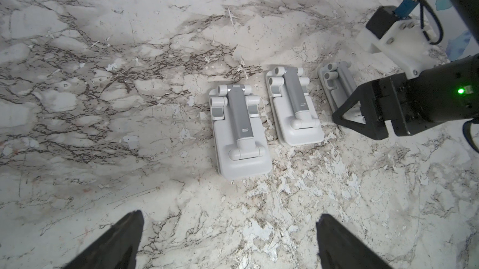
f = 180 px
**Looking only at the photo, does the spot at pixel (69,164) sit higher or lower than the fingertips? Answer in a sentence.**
The spot at pixel (69,164) is higher in the photo.

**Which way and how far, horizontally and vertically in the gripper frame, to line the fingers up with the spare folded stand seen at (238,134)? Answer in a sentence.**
To line the gripper up with the spare folded stand seen at (238,134) in its own frame, it should move 1.4 cm right and 2.8 cm down.

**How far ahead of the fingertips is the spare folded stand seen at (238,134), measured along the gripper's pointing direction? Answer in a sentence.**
Along where the gripper points, the separation between its tips and the spare folded stand seen at (238,134) is 12.2 cm.

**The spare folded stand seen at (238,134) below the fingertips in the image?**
No.

